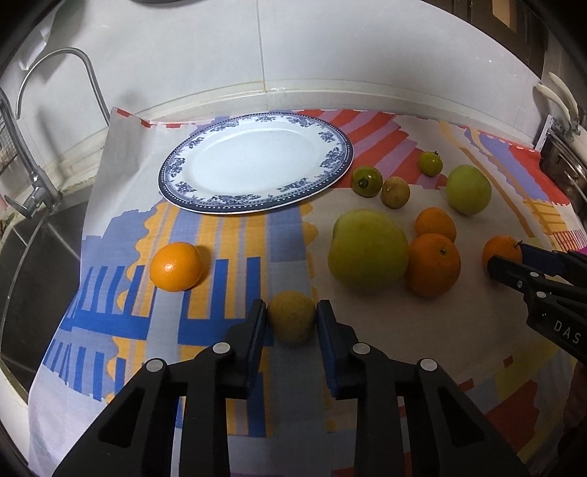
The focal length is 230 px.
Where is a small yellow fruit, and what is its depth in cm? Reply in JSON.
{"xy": [292, 320], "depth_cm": 10.9}
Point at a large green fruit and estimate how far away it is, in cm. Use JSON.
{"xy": [367, 253], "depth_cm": 10.9}
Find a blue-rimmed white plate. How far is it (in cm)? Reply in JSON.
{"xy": [257, 161], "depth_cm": 22.8}
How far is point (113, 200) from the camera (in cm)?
22.6
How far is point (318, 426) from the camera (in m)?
0.093
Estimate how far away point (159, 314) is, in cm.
13.3
